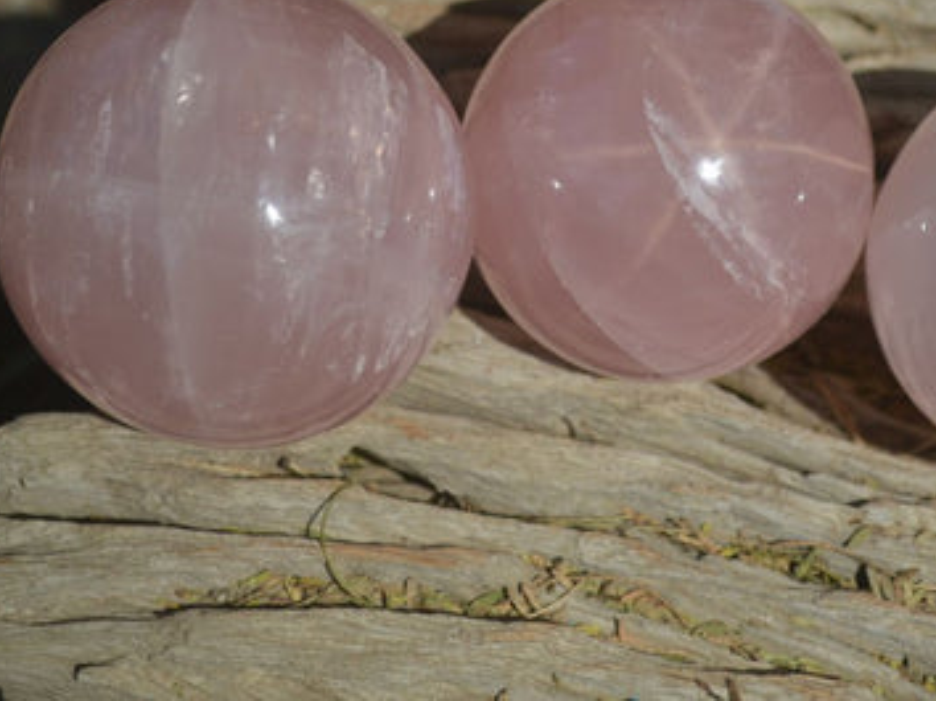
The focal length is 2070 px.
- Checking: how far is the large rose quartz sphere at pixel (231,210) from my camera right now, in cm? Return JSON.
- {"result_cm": 25.0}
